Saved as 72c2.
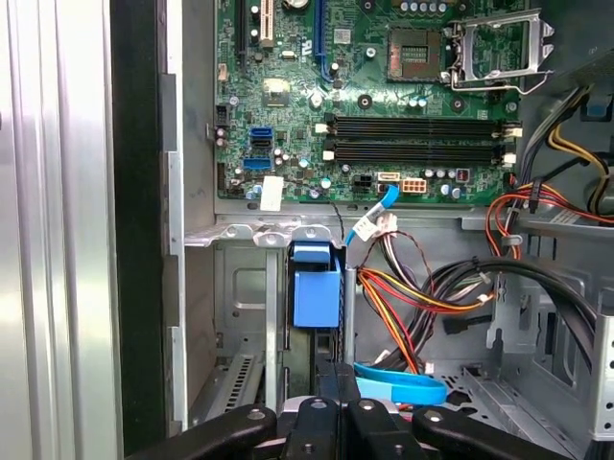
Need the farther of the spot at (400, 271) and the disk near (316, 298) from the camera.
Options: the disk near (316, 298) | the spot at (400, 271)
the spot at (400, 271)
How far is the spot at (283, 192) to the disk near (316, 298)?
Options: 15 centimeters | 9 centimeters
15 centimeters
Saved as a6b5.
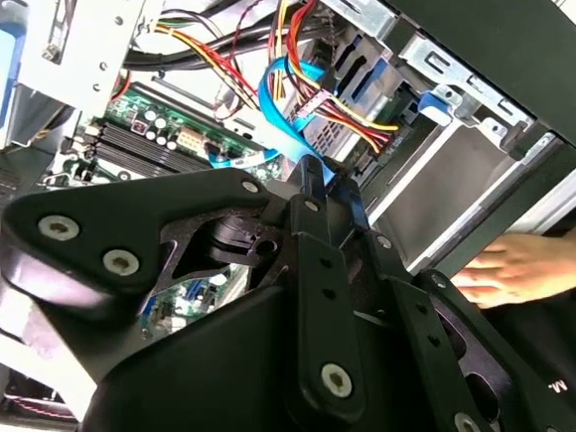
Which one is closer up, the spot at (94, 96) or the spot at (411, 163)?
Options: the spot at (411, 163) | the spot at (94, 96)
the spot at (94, 96)
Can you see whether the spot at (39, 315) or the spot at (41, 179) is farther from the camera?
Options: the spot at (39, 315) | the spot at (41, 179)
the spot at (41, 179)
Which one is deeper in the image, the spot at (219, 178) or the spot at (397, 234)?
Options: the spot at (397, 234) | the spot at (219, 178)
the spot at (397, 234)
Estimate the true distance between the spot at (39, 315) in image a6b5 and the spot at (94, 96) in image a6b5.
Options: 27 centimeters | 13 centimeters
13 centimeters
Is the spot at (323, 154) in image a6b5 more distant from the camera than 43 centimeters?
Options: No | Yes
No
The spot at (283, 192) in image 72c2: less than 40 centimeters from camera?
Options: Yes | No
Yes
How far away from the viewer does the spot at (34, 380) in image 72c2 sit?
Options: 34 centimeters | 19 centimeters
34 centimeters
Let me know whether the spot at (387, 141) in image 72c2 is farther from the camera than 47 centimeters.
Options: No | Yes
No
